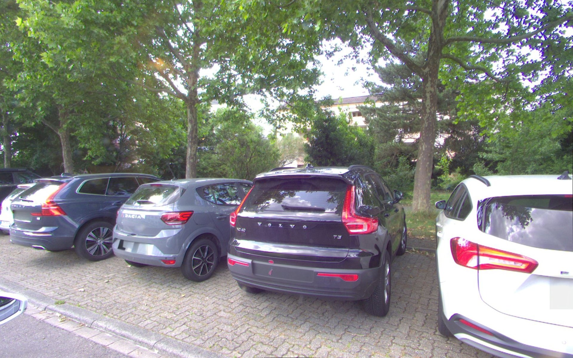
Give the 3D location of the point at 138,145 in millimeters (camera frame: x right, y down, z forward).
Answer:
(-12862, -3272, 25489)

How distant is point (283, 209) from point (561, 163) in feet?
64.4

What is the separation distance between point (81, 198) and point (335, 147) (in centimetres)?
1134

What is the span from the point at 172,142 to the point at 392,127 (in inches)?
706

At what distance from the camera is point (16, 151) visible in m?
27.8

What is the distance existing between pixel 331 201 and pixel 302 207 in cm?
30

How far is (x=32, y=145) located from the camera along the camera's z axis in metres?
30.9

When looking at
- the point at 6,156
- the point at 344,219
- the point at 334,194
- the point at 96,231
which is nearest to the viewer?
the point at 344,219

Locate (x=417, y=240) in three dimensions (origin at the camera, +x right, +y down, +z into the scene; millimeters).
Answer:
(2931, 1204, 6552)

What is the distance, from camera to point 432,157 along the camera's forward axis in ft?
27.9

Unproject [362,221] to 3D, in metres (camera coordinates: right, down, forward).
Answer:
(0.73, 0.34, 2.83)

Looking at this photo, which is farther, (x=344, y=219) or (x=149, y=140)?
(x=149, y=140)

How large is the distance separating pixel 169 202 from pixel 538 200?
4.12 m

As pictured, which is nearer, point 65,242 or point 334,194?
point 334,194

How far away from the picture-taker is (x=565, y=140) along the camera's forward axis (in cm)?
1796

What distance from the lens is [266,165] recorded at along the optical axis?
2076 cm

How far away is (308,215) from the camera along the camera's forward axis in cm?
284

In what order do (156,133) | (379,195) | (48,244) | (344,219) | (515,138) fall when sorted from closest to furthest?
(344,219) → (379,195) → (48,244) → (515,138) → (156,133)

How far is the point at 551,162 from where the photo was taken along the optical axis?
17955 millimetres

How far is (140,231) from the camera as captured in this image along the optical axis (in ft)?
13.7

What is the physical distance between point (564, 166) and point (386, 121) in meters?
11.4

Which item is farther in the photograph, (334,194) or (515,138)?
(515,138)

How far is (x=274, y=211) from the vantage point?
2.97m
